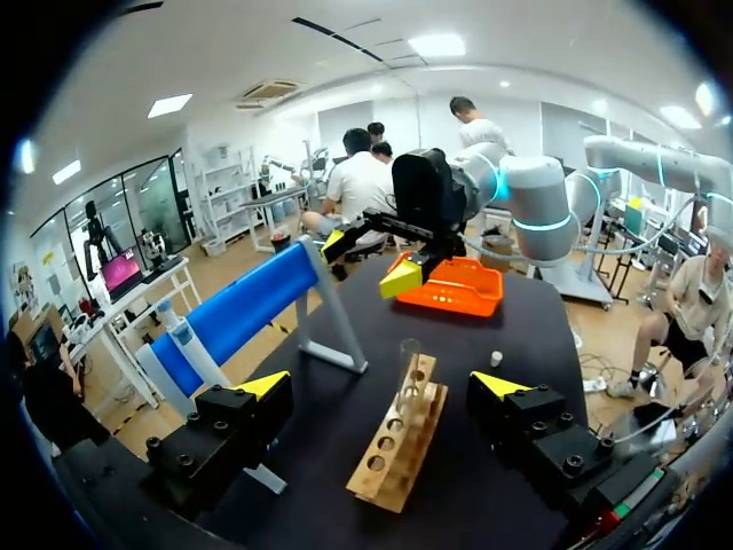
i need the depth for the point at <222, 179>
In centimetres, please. Its depth is about 365.0 centimetres.
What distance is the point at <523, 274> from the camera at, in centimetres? I'd say 218.4 centimetres.
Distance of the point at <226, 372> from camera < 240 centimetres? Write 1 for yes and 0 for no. 1
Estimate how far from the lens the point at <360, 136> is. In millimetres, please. It's roughly 1491 millimetres from the lens.
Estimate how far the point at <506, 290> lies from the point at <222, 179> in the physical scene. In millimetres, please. Close to 4958 millimetres.
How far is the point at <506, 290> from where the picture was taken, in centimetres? It's roughly 66.0 centimetres from the lens.
